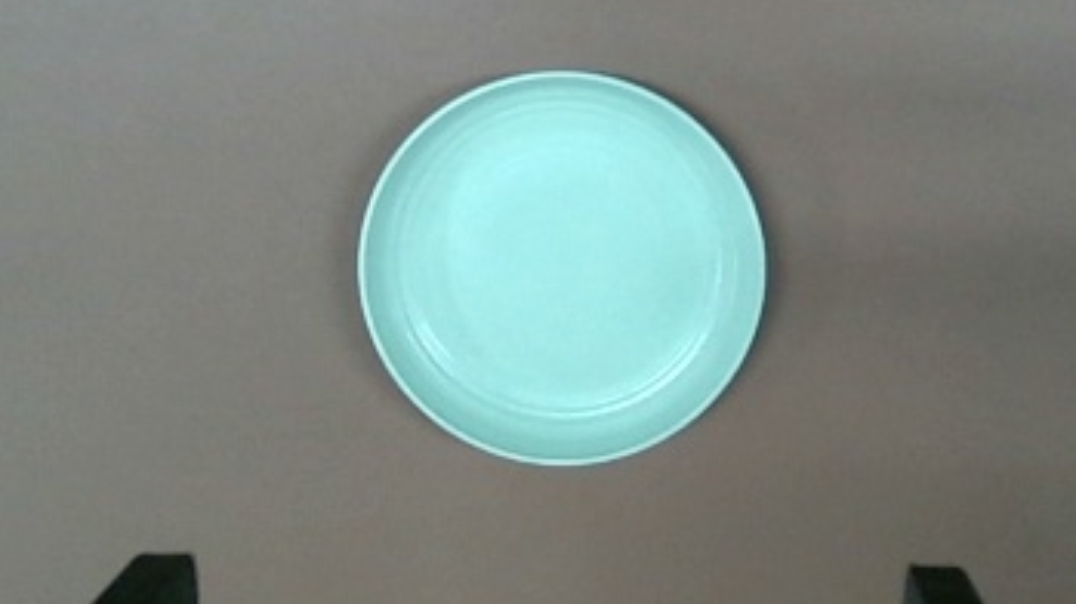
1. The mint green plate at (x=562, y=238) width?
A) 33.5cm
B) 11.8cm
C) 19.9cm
C) 19.9cm
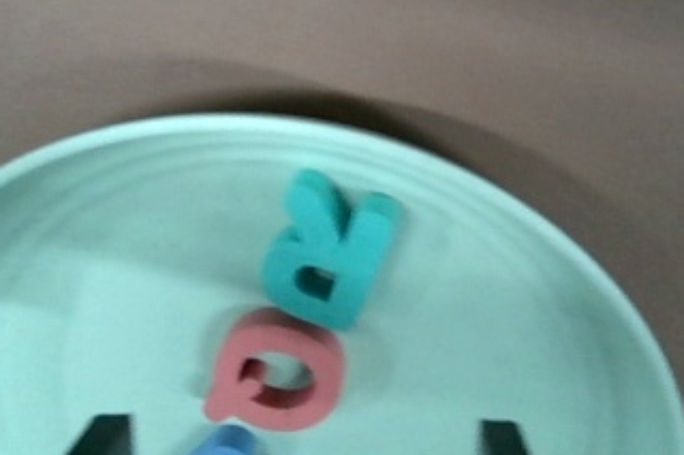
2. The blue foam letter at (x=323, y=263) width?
2.4cm.
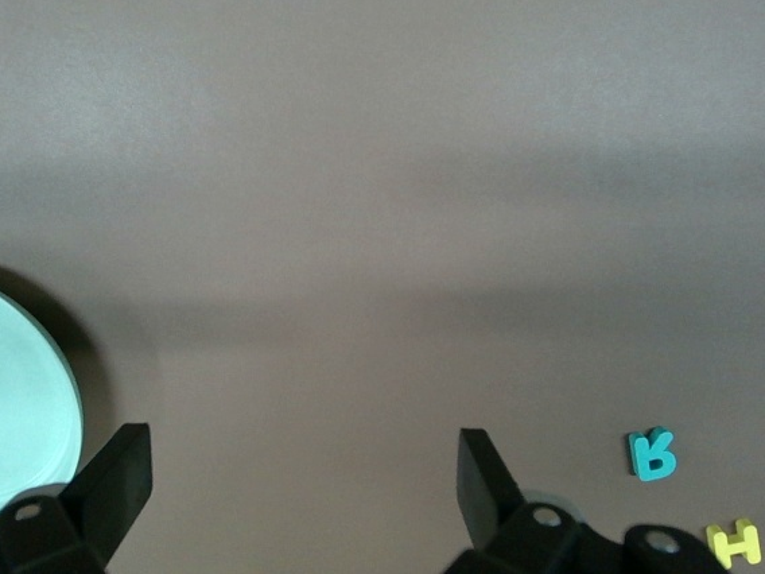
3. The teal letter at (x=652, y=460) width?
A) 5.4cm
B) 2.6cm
B) 2.6cm
